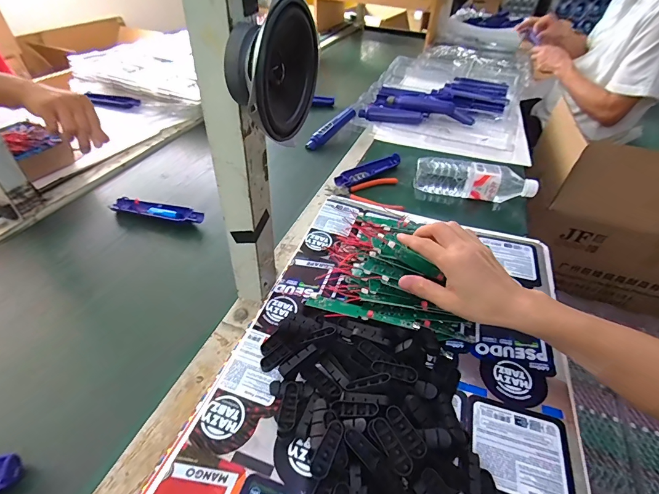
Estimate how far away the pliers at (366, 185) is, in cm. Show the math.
Edge pixels: (324, 190), (404, 207)
Real span across the view ≈ 15.9 cm
Span in pixels = √((404 - 324)² + (207 - 190)²) = 82 px
Focal length ≈ 350 px
Distance = focal length · real span / span in pixels = 350 · 15.9 / 82 = 67.9 cm
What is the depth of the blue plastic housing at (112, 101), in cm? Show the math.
Edge pixels: (85, 95), (140, 102)
Real span across the view ≈ 15.2 cm
Span in pixels = √((140 - 85)² + (102 - 95)²) = 55 px
Distance = focal length · real span / span in pixels = 350 · 15.2 / 55 = 96.7 cm
